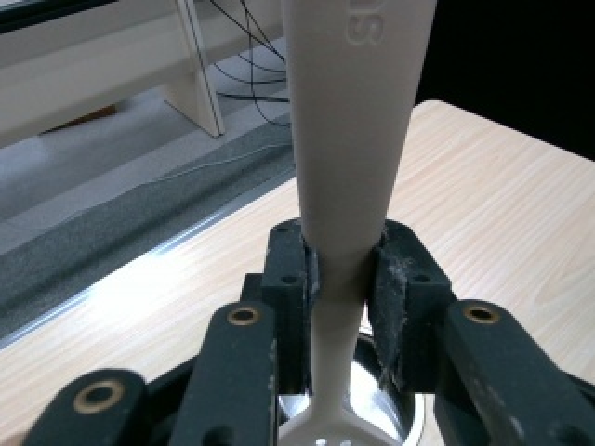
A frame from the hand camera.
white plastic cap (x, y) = No white plastic cap in view.
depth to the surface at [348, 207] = 3 in.
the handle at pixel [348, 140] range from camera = 3 in.
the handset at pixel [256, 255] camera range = Not in frame.
